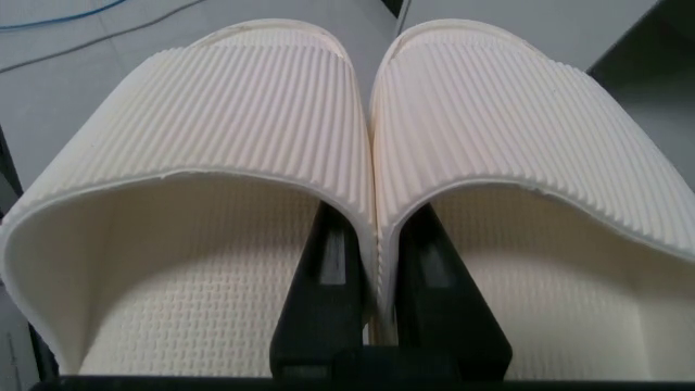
| distance camera to the spot at pixel column 142, row 51 | 732mm. |
